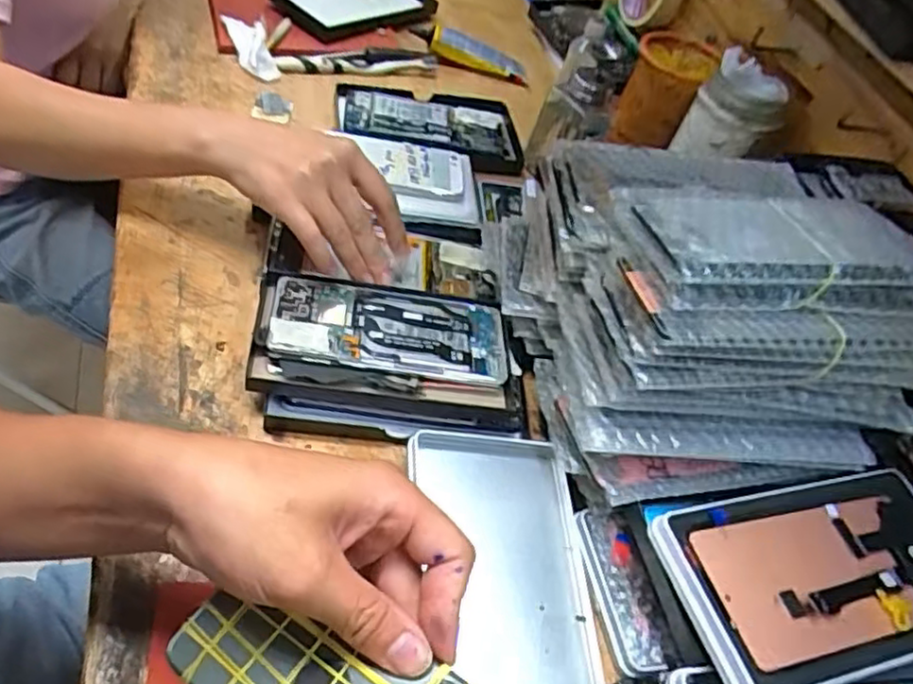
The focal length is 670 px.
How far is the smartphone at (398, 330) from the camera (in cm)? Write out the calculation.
Edges: (260, 317), (508, 351)
True size across the view: about 17.3 cm
Apparent size = sqrt((508 - 260)^2 + (351 - 317)^2) = 250 px
Depth = focal length * true size / apparent size = 670 * 17.3 / 250 = 46.4 cm
